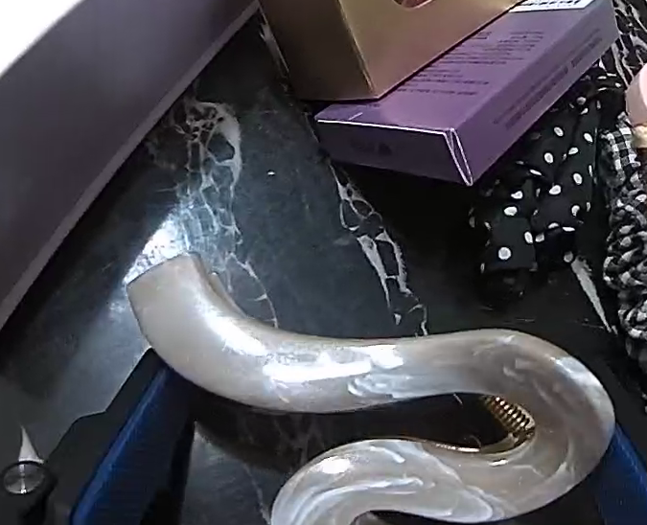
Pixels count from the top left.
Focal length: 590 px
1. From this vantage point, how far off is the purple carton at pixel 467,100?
0.130m
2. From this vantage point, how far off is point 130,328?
0.138m
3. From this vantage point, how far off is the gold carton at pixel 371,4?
0.139m
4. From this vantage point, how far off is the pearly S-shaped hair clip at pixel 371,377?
0.097m
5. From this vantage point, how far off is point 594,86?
0.158m
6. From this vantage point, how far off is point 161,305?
0.105m
